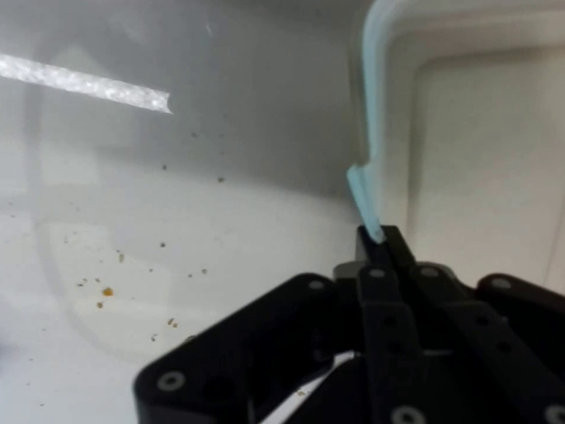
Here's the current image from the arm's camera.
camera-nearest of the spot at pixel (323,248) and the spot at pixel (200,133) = the spot at pixel (200,133)
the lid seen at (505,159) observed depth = 18.3 cm
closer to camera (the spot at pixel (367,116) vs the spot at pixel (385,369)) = the spot at pixel (385,369)
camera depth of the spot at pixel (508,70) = 16.3 cm
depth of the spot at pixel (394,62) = 15.7 cm
